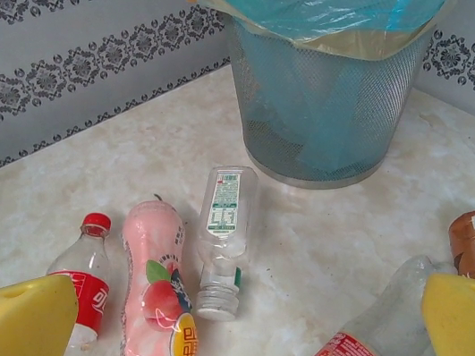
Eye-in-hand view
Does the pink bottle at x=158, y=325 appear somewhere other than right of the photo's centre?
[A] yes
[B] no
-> A
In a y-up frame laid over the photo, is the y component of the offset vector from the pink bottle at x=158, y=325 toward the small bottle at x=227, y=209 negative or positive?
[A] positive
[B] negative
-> A
